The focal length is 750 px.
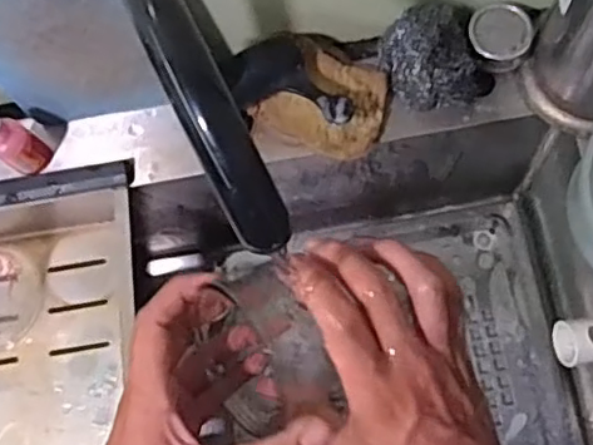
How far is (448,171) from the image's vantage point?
686 mm

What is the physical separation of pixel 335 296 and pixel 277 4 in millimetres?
257

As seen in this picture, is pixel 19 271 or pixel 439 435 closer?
pixel 439 435

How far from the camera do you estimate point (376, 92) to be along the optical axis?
0.577 meters

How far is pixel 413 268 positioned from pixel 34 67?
31.3 cm

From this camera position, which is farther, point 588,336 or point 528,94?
point 528,94

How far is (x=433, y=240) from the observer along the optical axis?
75.3 centimetres

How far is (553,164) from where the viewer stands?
640 millimetres

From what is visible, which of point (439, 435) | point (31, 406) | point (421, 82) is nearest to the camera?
point (439, 435)

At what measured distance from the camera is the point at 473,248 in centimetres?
74.5

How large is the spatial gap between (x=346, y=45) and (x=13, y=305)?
1.141 ft

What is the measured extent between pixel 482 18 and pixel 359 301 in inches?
11.48

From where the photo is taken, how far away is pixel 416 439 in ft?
1.250

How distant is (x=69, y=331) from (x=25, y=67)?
221mm

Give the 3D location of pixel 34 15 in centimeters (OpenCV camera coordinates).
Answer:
(-16.7, -13.4, 48.6)

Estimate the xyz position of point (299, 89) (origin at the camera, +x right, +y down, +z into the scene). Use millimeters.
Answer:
(3, -97, 535)

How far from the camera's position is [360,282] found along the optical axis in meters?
0.383

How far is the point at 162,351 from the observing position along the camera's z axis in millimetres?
401

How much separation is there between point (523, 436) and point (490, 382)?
56 mm

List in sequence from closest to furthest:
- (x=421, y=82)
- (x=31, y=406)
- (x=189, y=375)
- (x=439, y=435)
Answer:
(x=439, y=435), (x=189, y=375), (x=421, y=82), (x=31, y=406)

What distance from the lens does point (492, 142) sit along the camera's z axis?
24.98 inches

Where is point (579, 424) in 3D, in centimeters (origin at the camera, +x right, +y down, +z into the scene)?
(26.4, 18.6, 69.2)

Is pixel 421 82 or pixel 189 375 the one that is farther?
pixel 421 82
